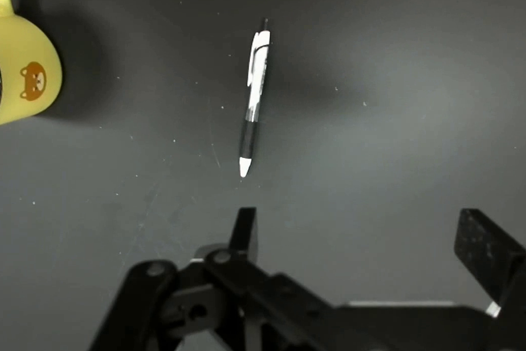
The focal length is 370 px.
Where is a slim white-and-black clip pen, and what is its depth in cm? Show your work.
Position in the image: (255, 99)
Endpoints: (241, 177), (264, 19)
Size in pixels = √((264 - 241)² + (177 - 19)²) = 160 px
True size ≈ 14.3 cm
Distance from the camera = focal length · true size / size in pixels = 370 · 14.3 / 160 = 33.1 cm
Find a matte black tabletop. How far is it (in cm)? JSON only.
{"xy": [394, 160], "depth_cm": 35.7}
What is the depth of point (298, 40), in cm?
32.3
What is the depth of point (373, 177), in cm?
36.3
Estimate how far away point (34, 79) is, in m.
0.288
